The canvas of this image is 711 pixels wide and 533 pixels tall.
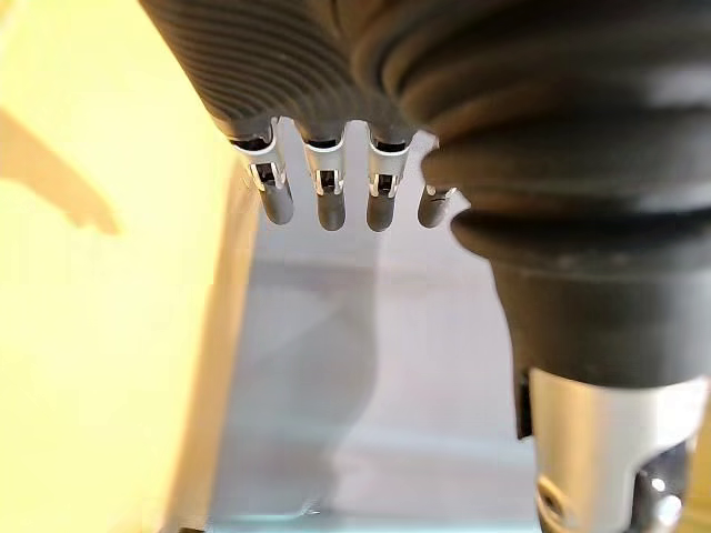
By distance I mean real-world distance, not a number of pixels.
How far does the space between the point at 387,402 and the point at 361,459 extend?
8.9 cm

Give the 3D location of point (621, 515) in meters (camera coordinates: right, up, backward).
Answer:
(0.048, -0.045, -0.064)

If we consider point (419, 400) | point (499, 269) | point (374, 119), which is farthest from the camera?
point (419, 400)

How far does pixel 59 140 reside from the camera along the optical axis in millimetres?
144

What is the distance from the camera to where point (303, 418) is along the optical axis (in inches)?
19.75

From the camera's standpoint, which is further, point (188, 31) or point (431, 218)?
point (431, 218)

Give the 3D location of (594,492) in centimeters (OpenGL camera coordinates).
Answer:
(4.3, -4.1, -6.5)

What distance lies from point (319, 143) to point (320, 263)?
412 millimetres

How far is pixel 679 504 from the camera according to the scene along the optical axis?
6.0cm

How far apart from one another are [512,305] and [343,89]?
0.208 feet

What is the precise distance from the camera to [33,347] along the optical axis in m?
0.15

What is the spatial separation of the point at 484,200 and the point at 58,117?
0.18 m

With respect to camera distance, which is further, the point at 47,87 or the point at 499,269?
the point at 47,87

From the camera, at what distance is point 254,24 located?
0.223 ft

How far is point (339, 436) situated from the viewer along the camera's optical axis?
0.51 m

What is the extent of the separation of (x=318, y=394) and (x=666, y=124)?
1.697ft

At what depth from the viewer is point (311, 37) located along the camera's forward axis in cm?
6.8

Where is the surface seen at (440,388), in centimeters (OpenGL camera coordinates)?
(11.5, -17.4, -53.2)

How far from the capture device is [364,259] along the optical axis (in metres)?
0.55

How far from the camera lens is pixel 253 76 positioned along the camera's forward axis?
81 mm

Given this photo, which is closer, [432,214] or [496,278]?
[496,278]

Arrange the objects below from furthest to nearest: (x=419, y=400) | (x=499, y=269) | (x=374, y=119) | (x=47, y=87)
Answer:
(x=419, y=400), (x=47, y=87), (x=374, y=119), (x=499, y=269)

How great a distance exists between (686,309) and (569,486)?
0.04 metres
